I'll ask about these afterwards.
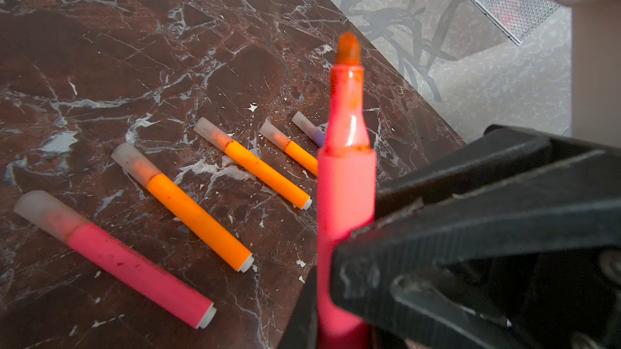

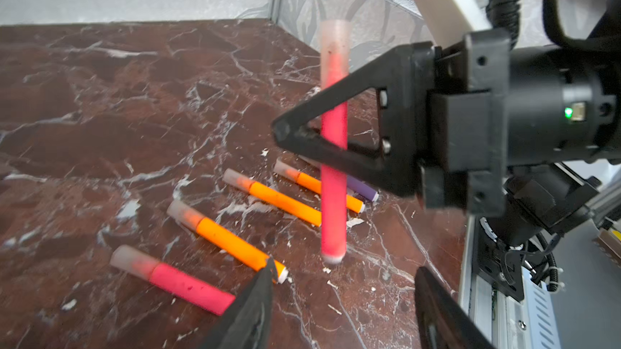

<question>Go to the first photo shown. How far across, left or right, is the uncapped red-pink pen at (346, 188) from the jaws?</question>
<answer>right 1mm</answer>
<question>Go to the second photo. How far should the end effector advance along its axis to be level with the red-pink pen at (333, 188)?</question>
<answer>approximately 53mm</answer>
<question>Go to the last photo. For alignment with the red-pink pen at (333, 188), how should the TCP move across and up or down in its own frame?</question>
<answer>left 5mm and up 2mm</answer>
